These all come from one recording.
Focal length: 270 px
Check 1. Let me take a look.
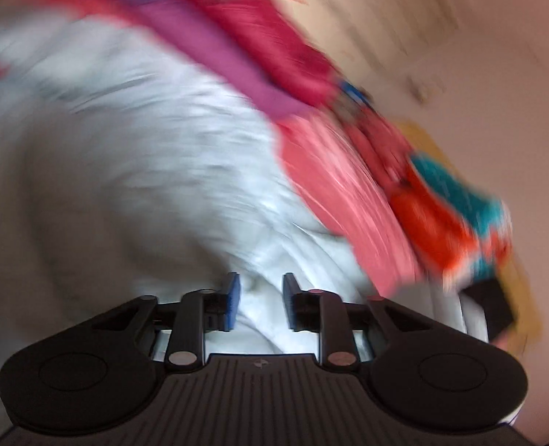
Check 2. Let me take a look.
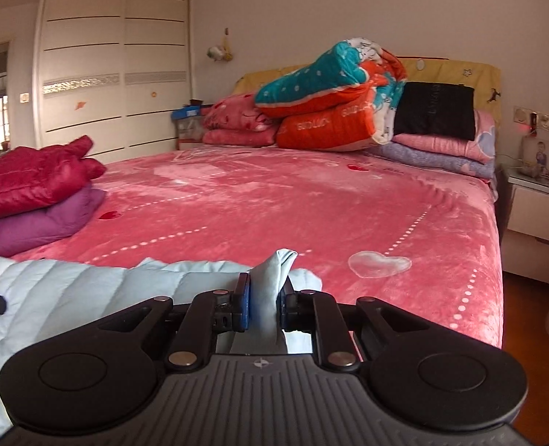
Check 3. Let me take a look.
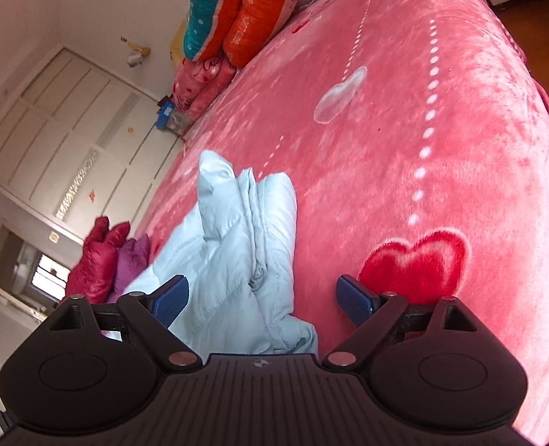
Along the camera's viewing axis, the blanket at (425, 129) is 0.16 meters out.
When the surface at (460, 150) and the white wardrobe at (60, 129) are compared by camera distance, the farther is the white wardrobe at (60, 129).
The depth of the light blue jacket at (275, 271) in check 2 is 0.13 meters.
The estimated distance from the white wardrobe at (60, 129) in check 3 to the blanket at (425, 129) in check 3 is 2.91 meters.
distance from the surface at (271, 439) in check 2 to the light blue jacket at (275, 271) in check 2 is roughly 0.10 meters
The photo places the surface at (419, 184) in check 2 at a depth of 0.72 meters.
